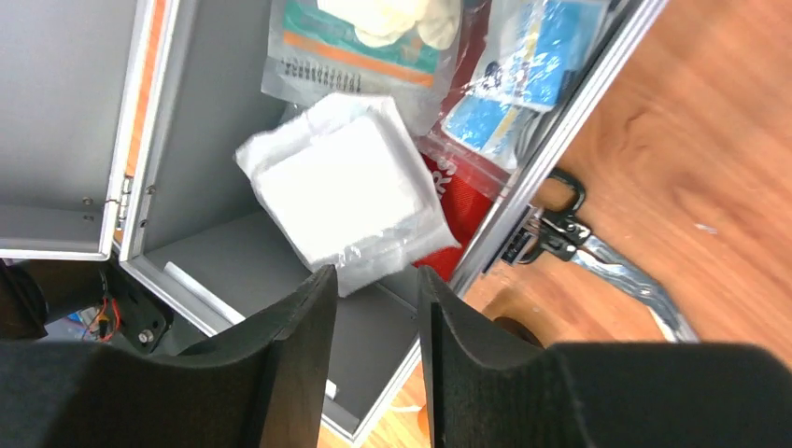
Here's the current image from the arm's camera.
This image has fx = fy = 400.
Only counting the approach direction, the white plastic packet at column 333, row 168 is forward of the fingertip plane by 80 mm.
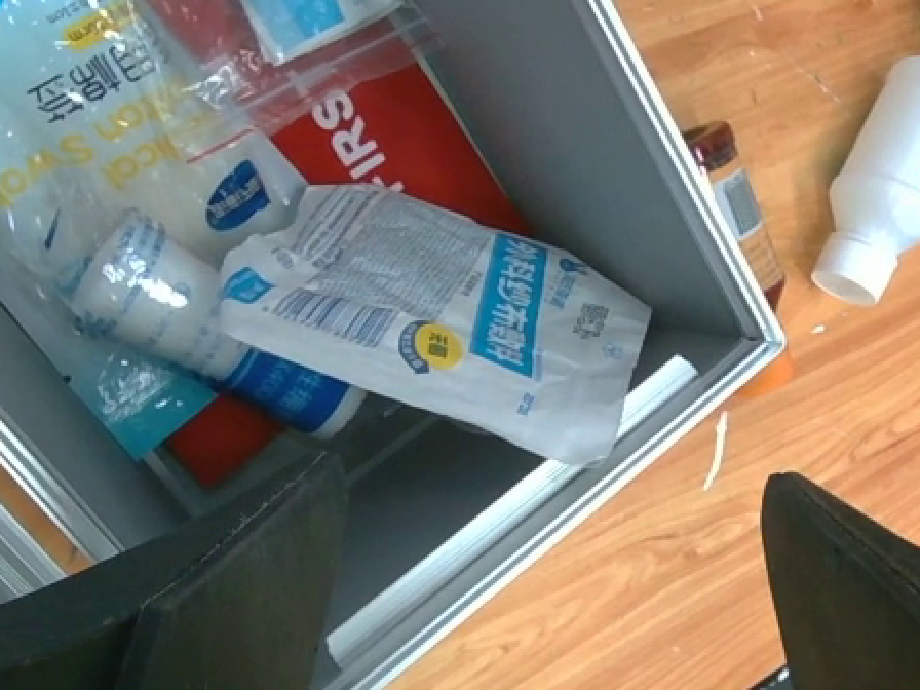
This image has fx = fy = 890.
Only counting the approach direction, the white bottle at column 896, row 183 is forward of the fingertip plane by 197 mm.
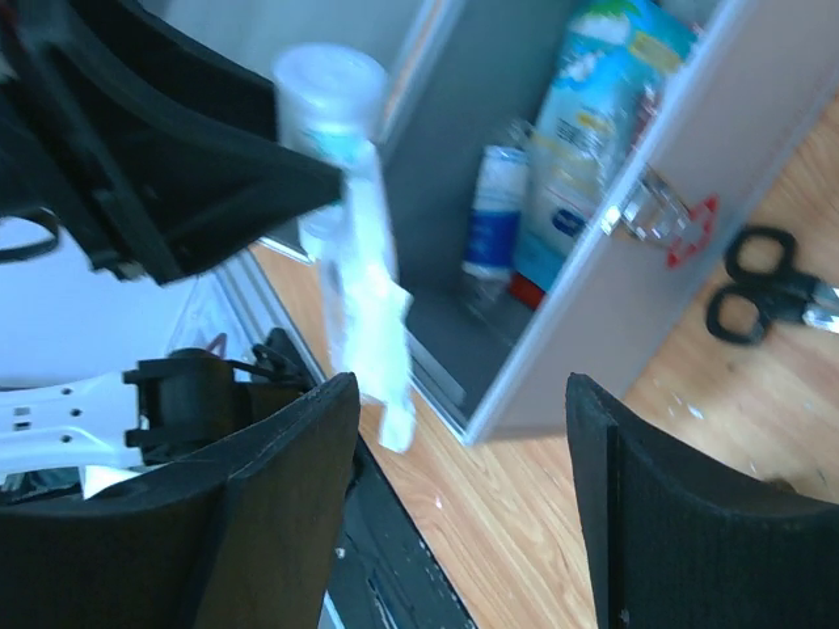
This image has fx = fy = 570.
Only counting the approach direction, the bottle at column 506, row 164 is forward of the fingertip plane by 210 mm.
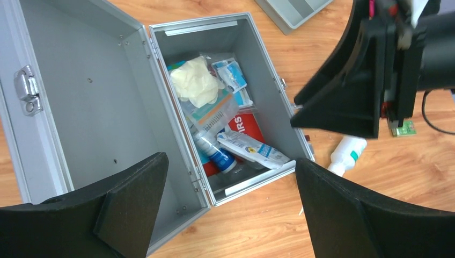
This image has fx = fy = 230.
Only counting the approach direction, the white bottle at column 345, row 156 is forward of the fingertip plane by 169 mm.
